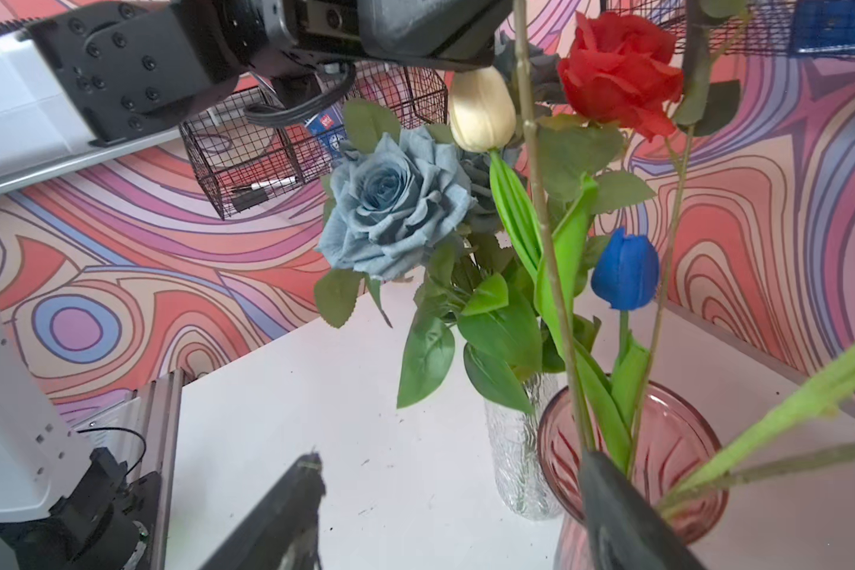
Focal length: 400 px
Q: From the camera's view, which side of the white tulip at (x=482, y=115) should I push, left or right, to slide it toward the red rose at (x=617, y=75)?
A: left
Q: Turn the photo upside down with a half-turn. Is the blue tulip at (x=625, y=275) then to the left or right of the white tulip at (x=482, y=115)?
A: left
Q: From the wrist camera's view, which side of the blue tulip at (x=625, y=275) faces away from the gripper: right or left?
A: right
Q: Where should a robot be, right or left of the red rose at (x=617, y=75), to push it away from the side edge of the picture it's nearest?
A: right
